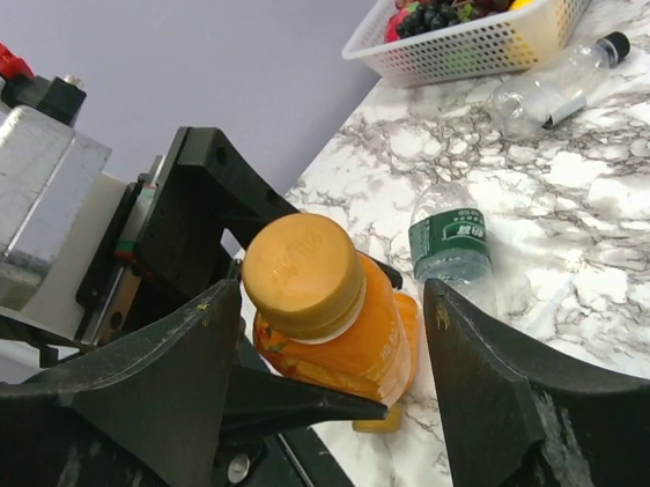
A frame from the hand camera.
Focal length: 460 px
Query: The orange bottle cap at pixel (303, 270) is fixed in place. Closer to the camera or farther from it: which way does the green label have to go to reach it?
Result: Closer.
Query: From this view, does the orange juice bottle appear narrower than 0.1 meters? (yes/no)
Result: Yes.
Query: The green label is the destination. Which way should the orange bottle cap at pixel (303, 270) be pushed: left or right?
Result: Right.
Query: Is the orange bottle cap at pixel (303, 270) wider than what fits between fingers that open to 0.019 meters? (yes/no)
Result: Yes.
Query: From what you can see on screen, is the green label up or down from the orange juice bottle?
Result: Up.
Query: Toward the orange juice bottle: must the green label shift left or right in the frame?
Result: Left.
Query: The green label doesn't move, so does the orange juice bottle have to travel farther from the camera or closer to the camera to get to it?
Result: Farther.
